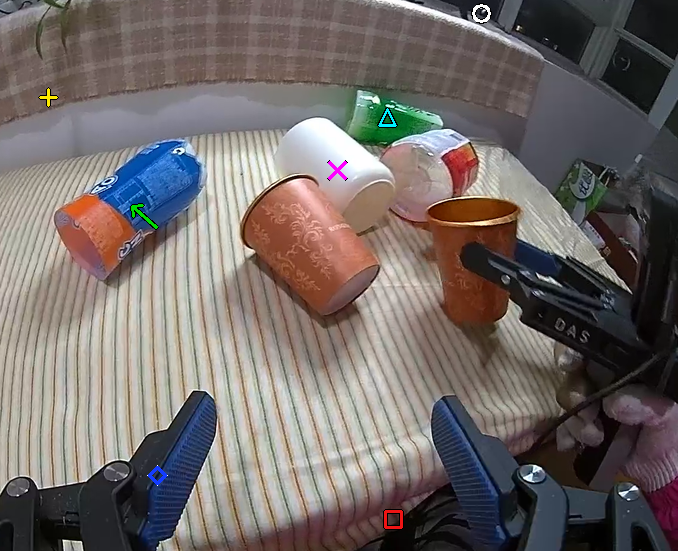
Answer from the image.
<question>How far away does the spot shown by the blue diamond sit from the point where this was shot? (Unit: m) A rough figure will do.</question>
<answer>0.07</answer>
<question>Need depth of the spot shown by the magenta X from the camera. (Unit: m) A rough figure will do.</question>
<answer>0.28</answer>
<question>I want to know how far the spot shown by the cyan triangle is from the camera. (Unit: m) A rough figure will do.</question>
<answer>0.42</answer>
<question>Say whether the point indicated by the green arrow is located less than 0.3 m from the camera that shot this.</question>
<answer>Yes</answer>
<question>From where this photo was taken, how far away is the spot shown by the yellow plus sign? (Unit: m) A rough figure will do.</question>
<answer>0.28</answer>
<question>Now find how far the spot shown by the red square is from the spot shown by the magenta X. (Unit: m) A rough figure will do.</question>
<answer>0.26</answer>
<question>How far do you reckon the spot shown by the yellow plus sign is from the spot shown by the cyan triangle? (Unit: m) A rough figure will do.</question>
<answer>0.41</answer>
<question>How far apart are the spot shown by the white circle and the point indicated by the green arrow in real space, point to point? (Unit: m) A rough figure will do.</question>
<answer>1.53</answer>
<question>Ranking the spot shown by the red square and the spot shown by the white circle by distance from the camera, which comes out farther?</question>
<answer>spot shown by the white circle</answer>
